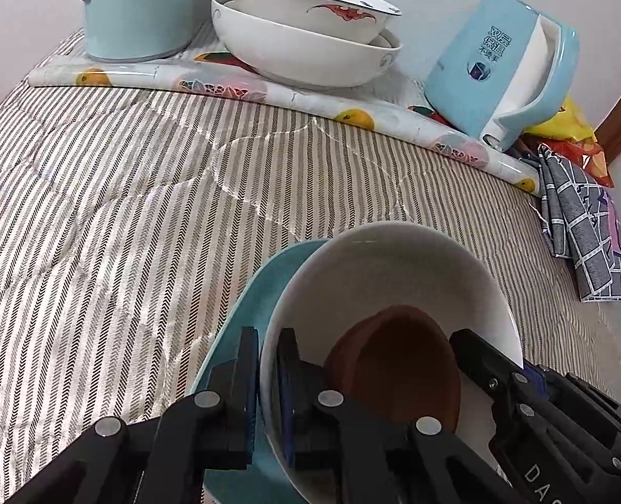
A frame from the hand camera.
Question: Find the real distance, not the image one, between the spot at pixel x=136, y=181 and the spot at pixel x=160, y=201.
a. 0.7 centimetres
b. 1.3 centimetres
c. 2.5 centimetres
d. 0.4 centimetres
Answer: c.

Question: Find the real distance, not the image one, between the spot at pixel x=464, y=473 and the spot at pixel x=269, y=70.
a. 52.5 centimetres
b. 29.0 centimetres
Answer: b.

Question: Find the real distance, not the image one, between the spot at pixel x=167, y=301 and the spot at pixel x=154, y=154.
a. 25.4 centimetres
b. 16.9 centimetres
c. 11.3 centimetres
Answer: c.

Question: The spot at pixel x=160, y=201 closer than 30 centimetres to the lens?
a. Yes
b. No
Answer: a.

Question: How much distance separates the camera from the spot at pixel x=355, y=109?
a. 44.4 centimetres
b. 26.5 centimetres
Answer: b.

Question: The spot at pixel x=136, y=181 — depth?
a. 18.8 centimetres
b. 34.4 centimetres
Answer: a.

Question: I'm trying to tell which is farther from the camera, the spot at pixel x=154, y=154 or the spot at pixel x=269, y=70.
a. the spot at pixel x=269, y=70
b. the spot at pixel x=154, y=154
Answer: a.

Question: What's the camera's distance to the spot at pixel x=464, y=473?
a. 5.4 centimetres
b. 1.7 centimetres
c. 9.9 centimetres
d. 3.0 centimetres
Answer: a.

